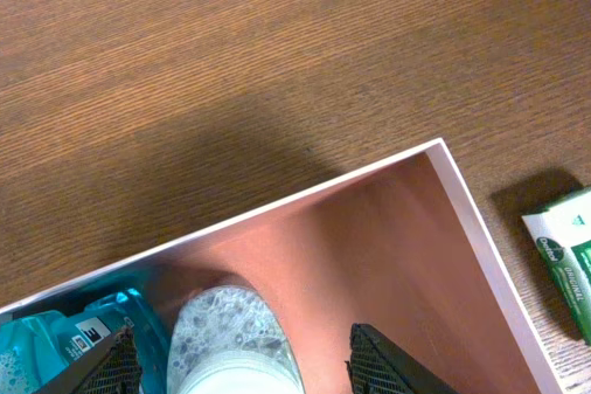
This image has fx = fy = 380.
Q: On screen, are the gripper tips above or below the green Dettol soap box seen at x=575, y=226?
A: In the 2D image, the gripper tips are below the green Dettol soap box seen at x=575, y=226.
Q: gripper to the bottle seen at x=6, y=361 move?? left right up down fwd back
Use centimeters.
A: That's 6.4 centimetres to the left, 0.8 centimetres down and 0.2 centimetres forward.
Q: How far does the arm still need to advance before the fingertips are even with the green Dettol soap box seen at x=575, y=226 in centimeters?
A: 12.3 centimetres more.
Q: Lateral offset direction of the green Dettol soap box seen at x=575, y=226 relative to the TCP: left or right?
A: For the green Dettol soap box seen at x=575, y=226, it's right.
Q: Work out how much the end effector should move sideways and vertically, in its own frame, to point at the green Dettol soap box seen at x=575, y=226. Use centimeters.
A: The in-plane displacement from the gripper axis to the green Dettol soap box seen at x=575, y=226 amounts to 19.2 centimetres to the right and 3.2 centimetres down.
